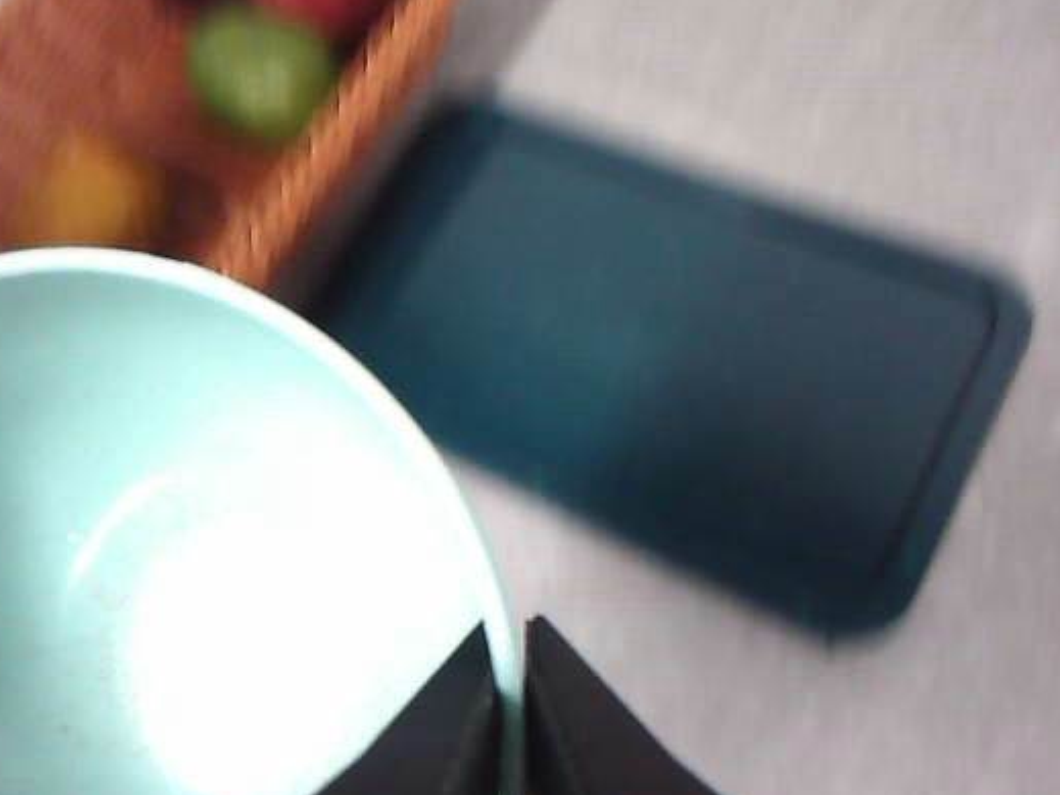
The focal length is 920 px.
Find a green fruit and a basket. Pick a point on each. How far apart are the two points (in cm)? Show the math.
Green fruit: pixel (262, 72), depth ≈ 37.9 cm
Basket: pixel (80, 48), depth ≈ 43.8 cm
Difference across the image ≈ 10.7 cm
Depth difference = 43.8 - 37.9 = 5.9 cm
Total distance = √(difference across the image² + depth difference²) = √(10.7² + 5.9²) = 12.2 cm
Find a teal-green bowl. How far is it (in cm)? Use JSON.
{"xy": [162, 554], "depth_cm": 15.2}
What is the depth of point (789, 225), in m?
0.376
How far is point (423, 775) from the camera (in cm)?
8.2
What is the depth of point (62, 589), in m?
0.151
